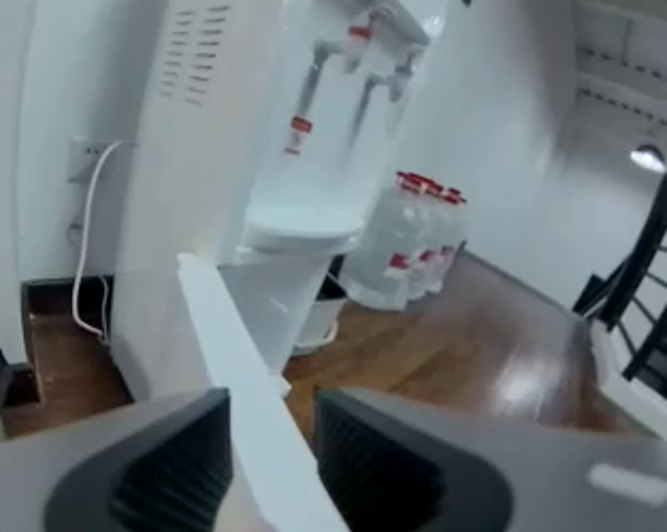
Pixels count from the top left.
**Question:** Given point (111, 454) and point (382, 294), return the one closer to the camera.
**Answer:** point (111, 454)

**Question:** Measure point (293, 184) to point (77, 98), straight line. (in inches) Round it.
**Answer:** ~17 inches

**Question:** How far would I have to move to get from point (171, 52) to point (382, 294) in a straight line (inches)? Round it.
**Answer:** ~41 inches

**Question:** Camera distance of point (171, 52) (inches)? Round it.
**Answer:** ~13 inches

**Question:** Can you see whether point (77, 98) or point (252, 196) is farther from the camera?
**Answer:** point (77, 98)

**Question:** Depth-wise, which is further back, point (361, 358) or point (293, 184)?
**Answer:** point (361, 358)

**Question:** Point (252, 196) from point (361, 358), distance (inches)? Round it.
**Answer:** ~28 inches

